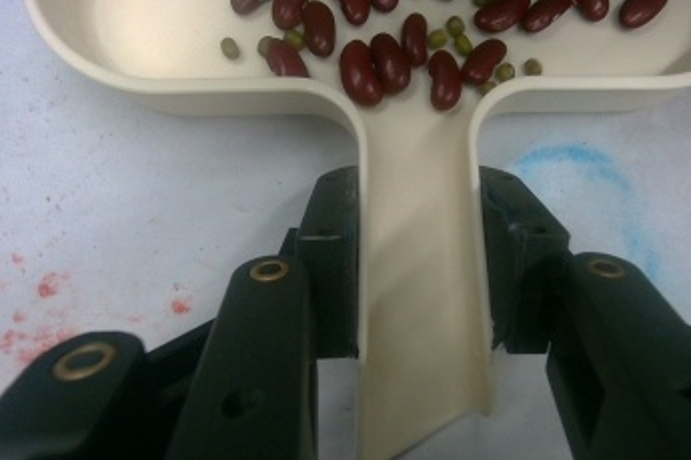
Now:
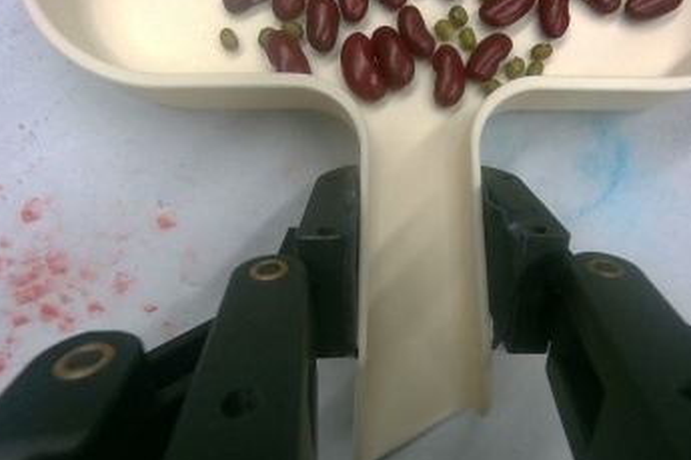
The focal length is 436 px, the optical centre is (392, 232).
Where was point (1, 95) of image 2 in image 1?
[32, 164]
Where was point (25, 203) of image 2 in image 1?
[43, 275]
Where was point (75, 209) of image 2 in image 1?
[91, 285]
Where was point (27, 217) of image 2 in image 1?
[43, 290]
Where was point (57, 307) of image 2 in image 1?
hidden
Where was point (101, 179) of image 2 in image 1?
[120, 256]
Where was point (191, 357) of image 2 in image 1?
on the gripper
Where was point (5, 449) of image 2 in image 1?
on the gripper
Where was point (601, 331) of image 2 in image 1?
on the gripper
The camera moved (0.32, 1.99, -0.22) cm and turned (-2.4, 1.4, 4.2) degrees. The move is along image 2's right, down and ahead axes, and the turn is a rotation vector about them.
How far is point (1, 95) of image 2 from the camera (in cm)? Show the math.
Match in image 1: (32, 164)
Lens distortion: small
Corrected for the turn = (32, 164) rotated by (2.4, -1.4, -4.2) degrees = (7, 171)
Parallax in y = 171 - 95 = 76 px
Pixels from centre = 171 - 232 = -61 px
Depth = (focal length * move down - pixels from centre * move ahead) / parallax = (436 * 1.99 - (-61) * (-0.22)) / 76 = (867.64 - 13.42) / 76 = 854.22 / 76 = 11.2 cm
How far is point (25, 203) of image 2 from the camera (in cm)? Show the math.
Match in image 1: (43, 275)
Lens distortion: small
Corrected for the turn = (43, 275) rotated by (2.4, -1.4, -4.2) degrees = (30, 284)
Parallax in y = 284 - 203 = 81 px
Pixels from centre = 284 - 232 = 52 px
Depth = (focal length * move down - pixels from centre * move ahead) / parallax = (436 * 1.99 - 52 * (-0.22)) / 81 = (867.64 - (-11.44)) / 81 = 879.08 / 81 = 10.9 cm
